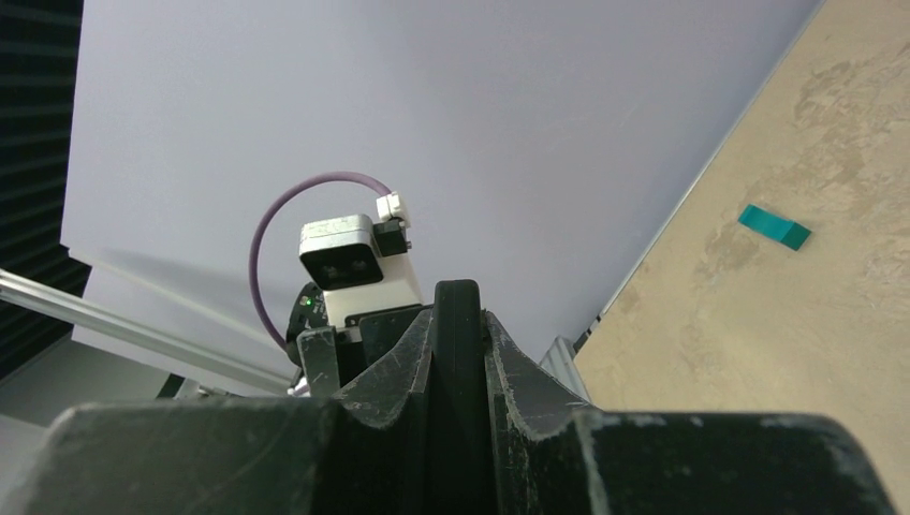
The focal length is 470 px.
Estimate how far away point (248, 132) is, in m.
0.741
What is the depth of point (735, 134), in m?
0.650
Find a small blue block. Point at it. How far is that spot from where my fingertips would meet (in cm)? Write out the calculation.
Where the fingertips would meet: pixel (457, 346), depth ≈ 14.8 cm
Small blue block: pixel (781, 230), depth ≈ 49.0 cm
Ahead = object depth - fingertip depth = 49.0 - 14.8 = 34.2 cm
Right of the fingertips ≈ 34.0 cm
Down from the fingertips ≈ -6.2 cm
Total distance = √(ahead² + right² + down²) = √(34.2² + 34.0² + (-6.2)²) = 48.6 cm
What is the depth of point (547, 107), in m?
0.700
